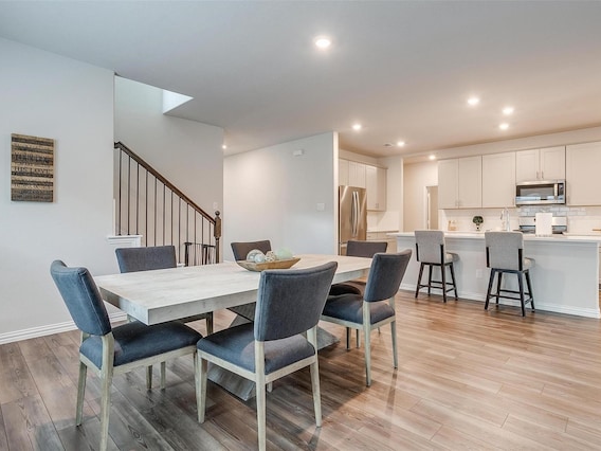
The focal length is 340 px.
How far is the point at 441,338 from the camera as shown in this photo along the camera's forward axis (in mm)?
3042

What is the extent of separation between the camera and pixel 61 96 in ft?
11.1

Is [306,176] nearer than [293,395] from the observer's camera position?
No

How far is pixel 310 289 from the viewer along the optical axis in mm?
1602

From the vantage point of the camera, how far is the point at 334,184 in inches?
223

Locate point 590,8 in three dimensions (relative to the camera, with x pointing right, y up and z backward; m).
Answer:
(2.07, 1.54, -2.30)

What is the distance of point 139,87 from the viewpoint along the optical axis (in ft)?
15.8

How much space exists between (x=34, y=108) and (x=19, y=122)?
0.18m

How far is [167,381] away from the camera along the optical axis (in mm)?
2329

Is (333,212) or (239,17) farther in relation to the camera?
(333,212)

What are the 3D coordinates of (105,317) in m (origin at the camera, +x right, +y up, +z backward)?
(-0.88, -0.41, -1.57)

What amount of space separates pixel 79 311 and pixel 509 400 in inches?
94.9

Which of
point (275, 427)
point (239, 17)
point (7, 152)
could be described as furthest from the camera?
point (7, 152)

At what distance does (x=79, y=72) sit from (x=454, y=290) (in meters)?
5.04

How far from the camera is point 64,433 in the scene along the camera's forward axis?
5.82 ft

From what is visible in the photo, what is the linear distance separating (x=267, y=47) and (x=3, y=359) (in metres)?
3.30

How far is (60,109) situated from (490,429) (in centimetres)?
430

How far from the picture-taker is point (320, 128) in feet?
18.0

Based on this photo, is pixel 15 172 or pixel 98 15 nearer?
pixel 98 15

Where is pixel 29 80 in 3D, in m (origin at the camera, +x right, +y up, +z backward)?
(-2.49, 1.33, -3.21)

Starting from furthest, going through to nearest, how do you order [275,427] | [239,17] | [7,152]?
[7,152] > [239,17] > [275,427]

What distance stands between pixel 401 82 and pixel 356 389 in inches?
121

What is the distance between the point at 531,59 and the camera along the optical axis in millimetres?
3037
